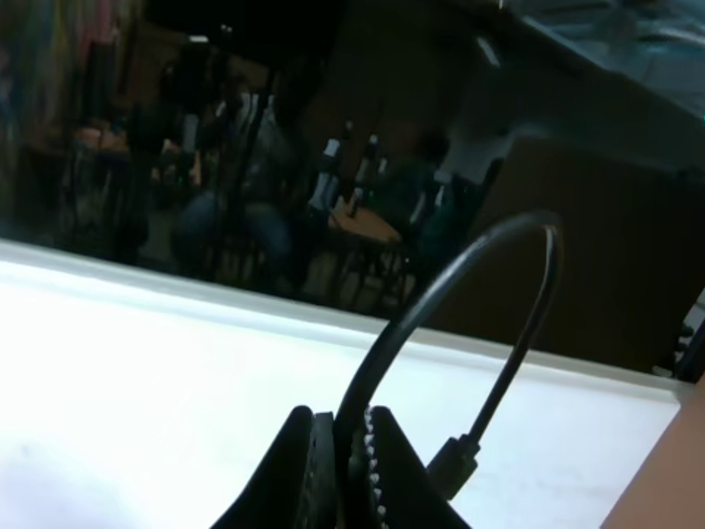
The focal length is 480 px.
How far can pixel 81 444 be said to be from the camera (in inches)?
23.02

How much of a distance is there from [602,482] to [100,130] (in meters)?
1.077

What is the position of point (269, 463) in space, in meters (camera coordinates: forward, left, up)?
(0.069, 0.012, -0.029)

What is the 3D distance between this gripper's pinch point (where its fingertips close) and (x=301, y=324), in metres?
0.527

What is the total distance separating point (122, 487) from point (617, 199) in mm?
846

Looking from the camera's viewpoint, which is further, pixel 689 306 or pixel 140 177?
pixel 689 306

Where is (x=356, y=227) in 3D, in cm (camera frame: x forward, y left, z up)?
(66.6, -0.5, 5.2)

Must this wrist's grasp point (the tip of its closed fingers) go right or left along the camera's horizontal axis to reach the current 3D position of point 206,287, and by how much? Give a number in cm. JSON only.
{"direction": "left", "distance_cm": 17.9}

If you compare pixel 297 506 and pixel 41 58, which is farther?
pixel 41 58

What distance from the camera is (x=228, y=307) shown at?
1.897 feet

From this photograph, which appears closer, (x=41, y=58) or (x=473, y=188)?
(x=41, y=58)

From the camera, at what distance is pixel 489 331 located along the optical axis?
766mm

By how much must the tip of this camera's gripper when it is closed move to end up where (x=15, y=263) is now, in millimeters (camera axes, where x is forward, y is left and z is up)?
(390, 348, 35)

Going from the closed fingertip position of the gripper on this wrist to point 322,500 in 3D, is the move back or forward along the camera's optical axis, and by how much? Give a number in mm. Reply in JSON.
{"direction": "back", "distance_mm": 19}

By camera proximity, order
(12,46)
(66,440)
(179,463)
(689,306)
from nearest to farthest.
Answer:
(12,46)
(66,440)
(179,463)
(689,306)

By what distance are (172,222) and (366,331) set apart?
293mm

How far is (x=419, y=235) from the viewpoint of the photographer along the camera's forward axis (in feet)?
2.286

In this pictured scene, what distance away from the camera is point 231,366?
0.604 meters

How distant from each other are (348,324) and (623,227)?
0.491 meters

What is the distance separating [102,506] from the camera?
628 mm

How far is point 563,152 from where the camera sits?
2.334 feet

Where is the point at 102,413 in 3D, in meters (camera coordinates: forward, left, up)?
(0.576, 0.308, -0.183)

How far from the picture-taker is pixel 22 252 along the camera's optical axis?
0.499 meters

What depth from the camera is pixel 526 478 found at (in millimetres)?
879

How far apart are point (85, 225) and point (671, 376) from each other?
1052 mm

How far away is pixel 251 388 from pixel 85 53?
1.447ft

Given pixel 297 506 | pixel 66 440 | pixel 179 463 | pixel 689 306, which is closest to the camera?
pixel 297 506
